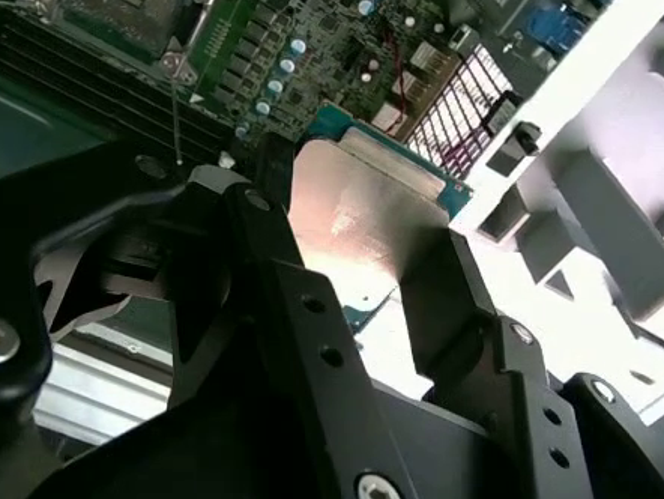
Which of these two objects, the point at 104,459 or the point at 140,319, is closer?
the point at 104,459

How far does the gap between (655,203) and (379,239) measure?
0.324m

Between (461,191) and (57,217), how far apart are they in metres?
0.095

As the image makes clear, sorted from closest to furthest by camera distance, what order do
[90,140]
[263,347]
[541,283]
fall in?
[263,347], [90,140], [541,283]

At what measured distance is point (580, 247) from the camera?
379 mm

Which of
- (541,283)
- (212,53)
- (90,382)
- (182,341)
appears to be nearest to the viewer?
(182,341)

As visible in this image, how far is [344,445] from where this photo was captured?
0.218 ft

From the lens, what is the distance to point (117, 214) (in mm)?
92

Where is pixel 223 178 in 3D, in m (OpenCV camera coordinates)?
(-0.022, -0.015, 0.122)

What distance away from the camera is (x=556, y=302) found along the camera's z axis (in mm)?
457

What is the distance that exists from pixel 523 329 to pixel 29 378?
0.092 meters

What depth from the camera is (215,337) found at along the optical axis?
94mm

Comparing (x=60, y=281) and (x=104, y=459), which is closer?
(x=104, y=459)

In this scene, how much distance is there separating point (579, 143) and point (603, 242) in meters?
0.079

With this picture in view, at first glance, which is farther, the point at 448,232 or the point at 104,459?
the point at 448,232

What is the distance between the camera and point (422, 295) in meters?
0.147

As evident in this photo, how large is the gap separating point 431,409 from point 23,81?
0.334 metres

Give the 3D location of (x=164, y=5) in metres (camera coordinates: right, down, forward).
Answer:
(-0.089, -0.129, 0.312)

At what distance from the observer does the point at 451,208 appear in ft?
0.482

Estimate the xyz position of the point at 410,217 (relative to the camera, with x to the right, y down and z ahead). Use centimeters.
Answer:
(1.9, -0.8, 14.7)

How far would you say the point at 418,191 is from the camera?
14.3 centimetres

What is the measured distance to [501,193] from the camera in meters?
0.208

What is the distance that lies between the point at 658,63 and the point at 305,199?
0.298m
